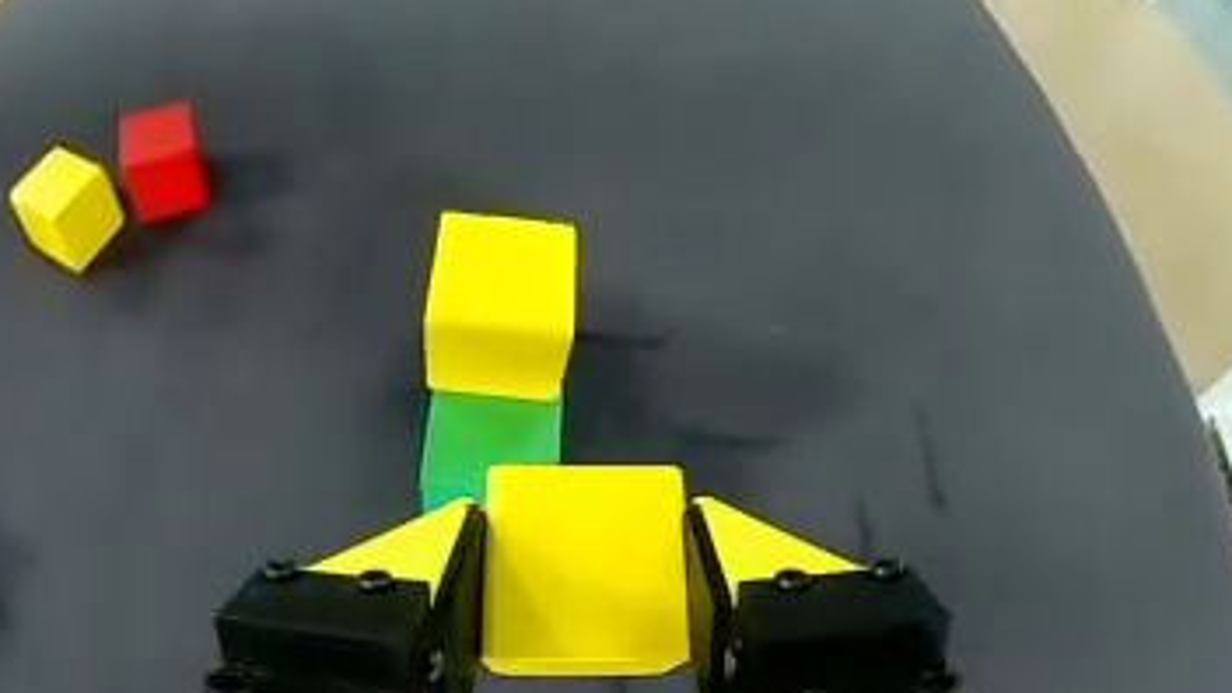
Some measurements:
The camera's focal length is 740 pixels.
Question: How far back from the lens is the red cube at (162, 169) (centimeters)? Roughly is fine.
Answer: 24

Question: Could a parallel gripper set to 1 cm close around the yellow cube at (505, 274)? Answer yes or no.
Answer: no

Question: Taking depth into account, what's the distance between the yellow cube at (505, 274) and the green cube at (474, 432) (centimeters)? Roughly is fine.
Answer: 4

